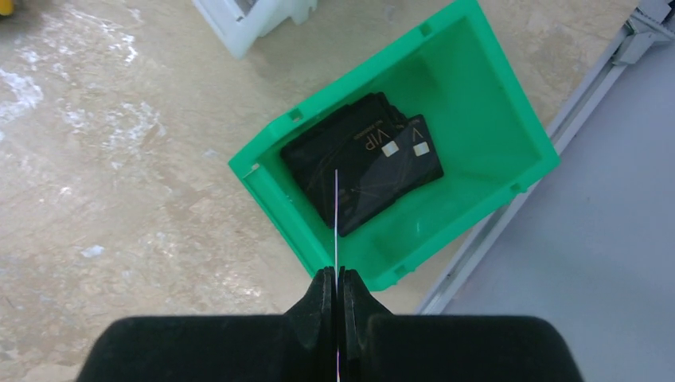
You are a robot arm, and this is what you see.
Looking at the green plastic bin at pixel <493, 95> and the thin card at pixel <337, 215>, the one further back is the thin card.
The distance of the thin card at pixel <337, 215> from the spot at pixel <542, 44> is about nine inches.
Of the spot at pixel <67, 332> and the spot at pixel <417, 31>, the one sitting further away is the spot at pixel <67, 332>.
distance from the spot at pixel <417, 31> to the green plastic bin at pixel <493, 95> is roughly three inches
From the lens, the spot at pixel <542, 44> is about eleven inches away.
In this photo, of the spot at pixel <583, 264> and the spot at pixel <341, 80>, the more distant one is the spot at pixel <583, 264>.
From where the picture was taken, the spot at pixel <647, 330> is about seven inches away.
